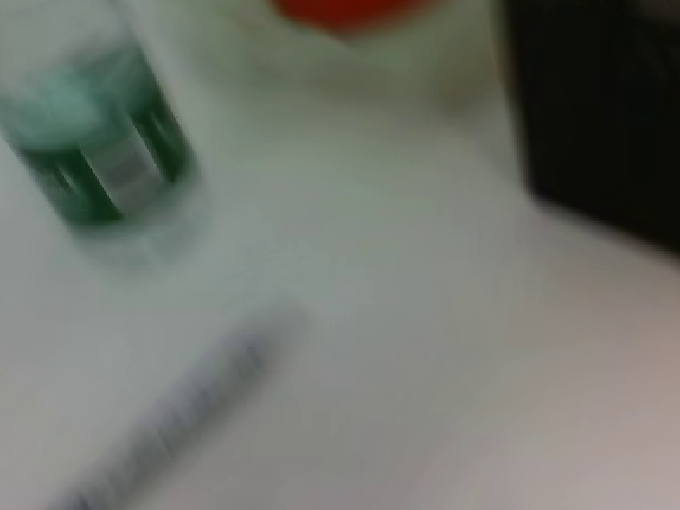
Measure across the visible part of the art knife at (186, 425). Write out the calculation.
True span ≈ 1.9 cm
Opposite edges: (163, 400), (200, 439)
Span in the image = √((200 − 163)² + (439 − 400)²) = 54 px
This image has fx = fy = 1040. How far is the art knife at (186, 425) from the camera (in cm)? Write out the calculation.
Depth = focal length × true span ÷ span in the image = 1040 × 1.9 ÷ 54 = 36.6 cm
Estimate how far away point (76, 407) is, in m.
0.364
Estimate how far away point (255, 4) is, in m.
0.491
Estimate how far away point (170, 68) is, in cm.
48.4
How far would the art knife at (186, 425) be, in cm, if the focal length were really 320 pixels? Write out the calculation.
Depth = focal length × true span ÷ span in the image = 320 × 1.9 ÷ 54 = 11.3 cm
